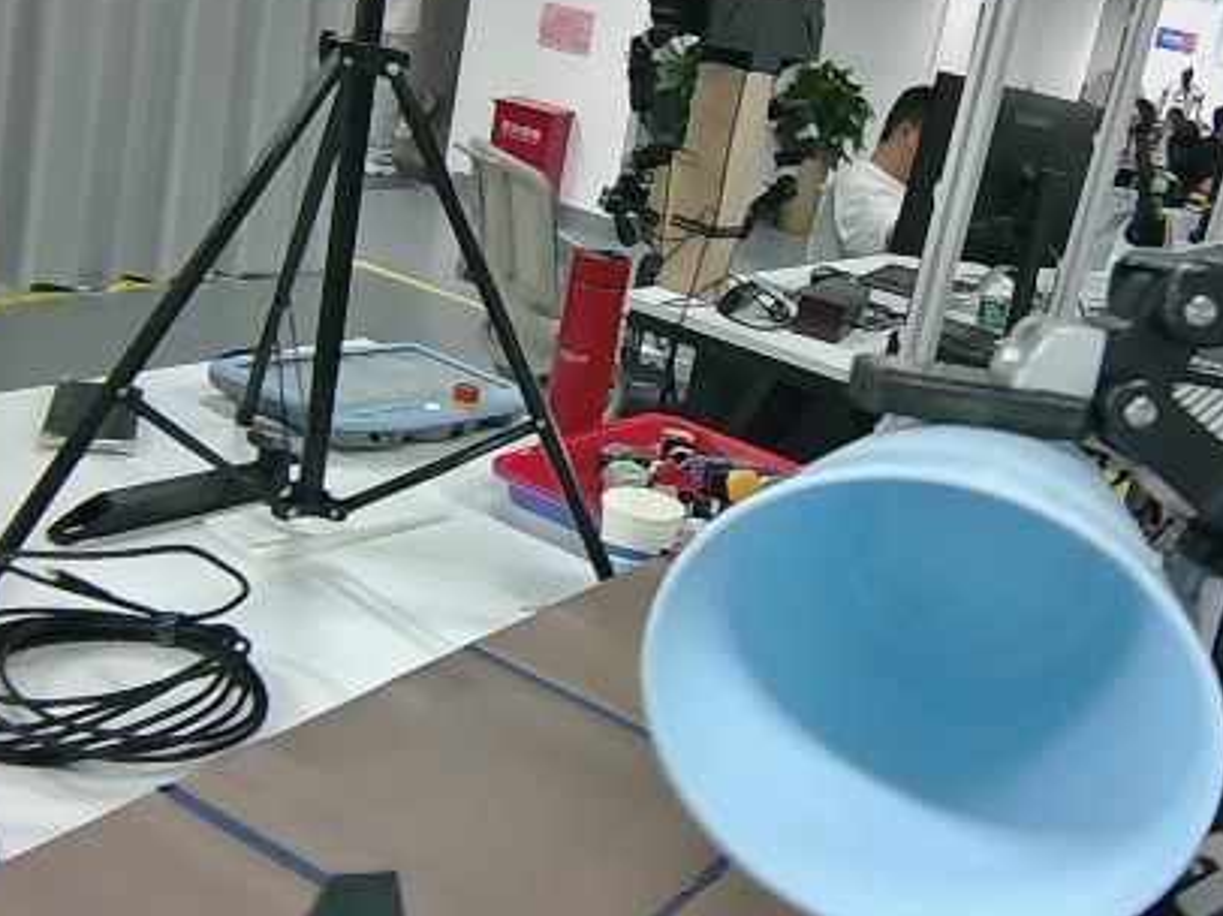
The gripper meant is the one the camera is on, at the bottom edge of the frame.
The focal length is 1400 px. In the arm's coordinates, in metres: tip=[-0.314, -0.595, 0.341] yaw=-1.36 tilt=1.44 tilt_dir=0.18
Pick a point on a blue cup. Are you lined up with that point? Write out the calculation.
Blue cup: pixel (932, 691)
Spot straight below the gripper: below the picture
Offset right in the picture ≈ 0.031 m
Offset up in the picture ≈ 0.110 m
Picture right, in the arm's axes = (cos(yaw), sin(yaw)) = (cos(-1.36), sin(-1.36)) = (0.209, -0.978)
Picture up, in the arm's axes = (-sin(yaw), cos(yaw)) = (0.978, 0.209)
Move = offset right × picture right + offset up × picture up = 0.031 × (0.209, -0.978) + 0.110 × (0.978, 0.209) = (0.114, -0.007) m
New position = tip + move = (-0.314, -0.595) + (0.114, -0.007) = (-0.200, -0.602) m
Distance to move = √(0.114² + (-0.007)²) = 0.114 m
Lined up (within 0.02 m)? 0.114 ≥ 0.02, so no
